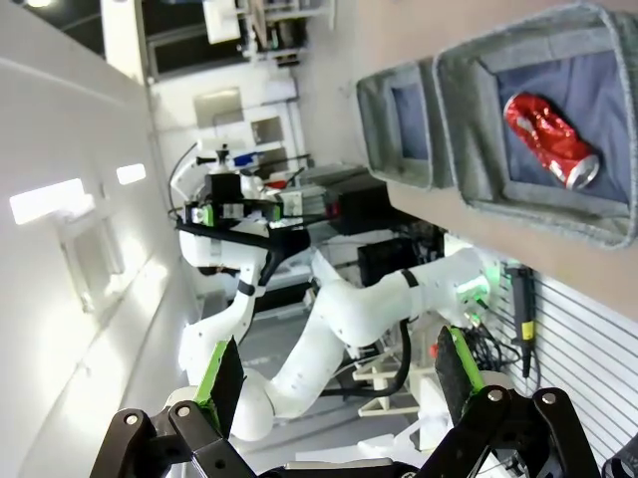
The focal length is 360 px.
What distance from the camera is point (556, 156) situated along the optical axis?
31.8 cm

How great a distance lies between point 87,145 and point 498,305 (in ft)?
11.761

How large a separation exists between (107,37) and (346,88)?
13.906ft

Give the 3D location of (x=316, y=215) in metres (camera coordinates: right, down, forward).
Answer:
(-0.007, -0.187, 2.108)

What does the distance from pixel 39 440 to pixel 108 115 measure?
3588mm

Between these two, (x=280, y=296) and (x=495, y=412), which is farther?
(x=280, y=296)

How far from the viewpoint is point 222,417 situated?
11.3 cm

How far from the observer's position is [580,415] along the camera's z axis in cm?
53.4

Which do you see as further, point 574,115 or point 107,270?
point 107,270

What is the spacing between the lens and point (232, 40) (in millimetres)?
5359

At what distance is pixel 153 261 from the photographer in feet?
13.699

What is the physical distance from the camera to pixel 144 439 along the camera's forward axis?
0.289 ft

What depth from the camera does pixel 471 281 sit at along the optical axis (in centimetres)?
81.0

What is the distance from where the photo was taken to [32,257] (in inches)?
70.19

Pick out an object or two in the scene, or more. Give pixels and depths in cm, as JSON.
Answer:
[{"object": "red can", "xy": [551, 140], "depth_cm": 32.6}]

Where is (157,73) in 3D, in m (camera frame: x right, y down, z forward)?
(-2.709, -2.952, 5.287)

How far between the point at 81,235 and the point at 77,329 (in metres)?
0.826

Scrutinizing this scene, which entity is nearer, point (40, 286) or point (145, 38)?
point (40, 286)
